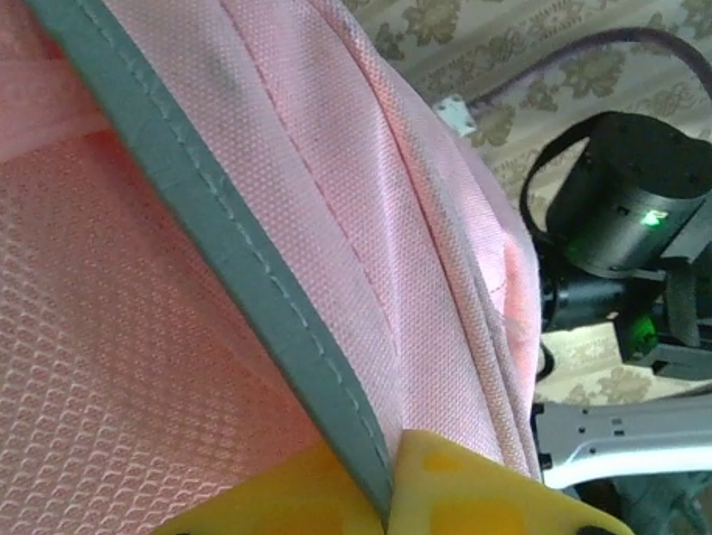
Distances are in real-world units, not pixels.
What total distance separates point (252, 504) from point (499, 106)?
2.326ft

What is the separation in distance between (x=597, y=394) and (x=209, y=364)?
0.852m

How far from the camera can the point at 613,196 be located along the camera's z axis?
0.263m

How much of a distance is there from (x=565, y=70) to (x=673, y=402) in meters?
0.387

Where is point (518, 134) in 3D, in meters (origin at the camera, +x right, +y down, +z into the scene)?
(0.199, -0.163, 0.728)

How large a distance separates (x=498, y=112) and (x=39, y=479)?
694mm

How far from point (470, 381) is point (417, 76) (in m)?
0.663

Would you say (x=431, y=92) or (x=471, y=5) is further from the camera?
(x=431, y=92)

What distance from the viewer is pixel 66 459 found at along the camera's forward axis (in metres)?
0.109

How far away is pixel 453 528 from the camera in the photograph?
70mm

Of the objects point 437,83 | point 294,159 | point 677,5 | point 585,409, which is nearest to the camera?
point 294,159

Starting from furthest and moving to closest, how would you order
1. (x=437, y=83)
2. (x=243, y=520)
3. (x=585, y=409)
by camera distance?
(x=437, y=83) → (x=585, y=409) → (x=243, y=520)

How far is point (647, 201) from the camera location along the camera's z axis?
0.256 meters

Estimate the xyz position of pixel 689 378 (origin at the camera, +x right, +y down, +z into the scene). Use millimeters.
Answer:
(185, 62, 330)

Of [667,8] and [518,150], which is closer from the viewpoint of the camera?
[667,8]

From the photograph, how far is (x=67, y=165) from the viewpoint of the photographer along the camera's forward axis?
10.4cm

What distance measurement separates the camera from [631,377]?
828 millimetres

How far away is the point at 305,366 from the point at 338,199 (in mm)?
43

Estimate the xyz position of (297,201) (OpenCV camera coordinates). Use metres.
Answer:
(-0.010, -0.011, 0.102)

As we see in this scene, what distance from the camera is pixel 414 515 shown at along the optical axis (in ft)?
0.223

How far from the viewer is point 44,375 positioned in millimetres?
111

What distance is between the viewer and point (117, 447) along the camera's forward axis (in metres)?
0.112
